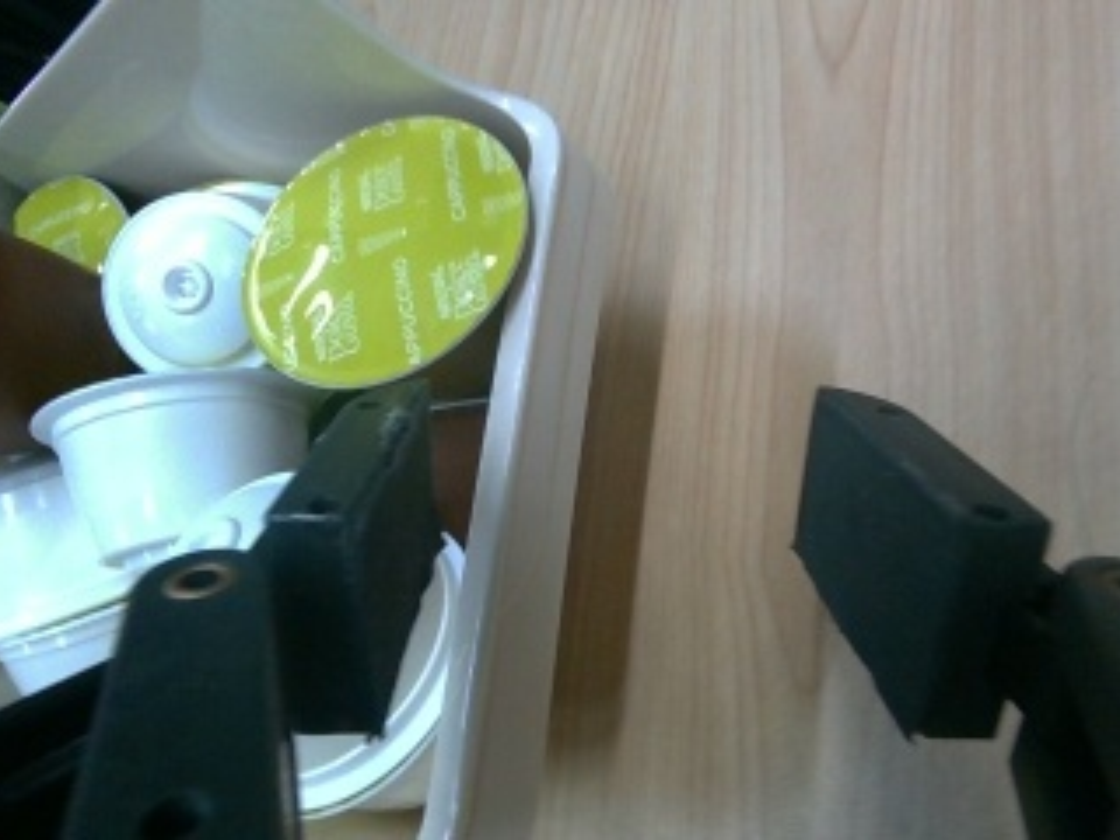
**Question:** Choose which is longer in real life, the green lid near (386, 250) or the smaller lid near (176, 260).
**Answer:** the green lid

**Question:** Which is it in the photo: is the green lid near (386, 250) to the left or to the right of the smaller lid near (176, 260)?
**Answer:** right

